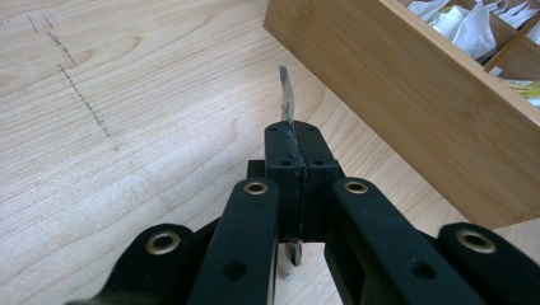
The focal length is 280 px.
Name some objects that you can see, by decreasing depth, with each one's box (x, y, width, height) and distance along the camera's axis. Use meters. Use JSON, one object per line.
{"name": "white paper packet", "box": [452, 4, 45, 56], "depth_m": 0.184}
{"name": "white paper packet", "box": [429, 5, 41, 36], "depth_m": 0.180}
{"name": "wooden box", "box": [265, 0, 275, 229], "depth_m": 0.157}

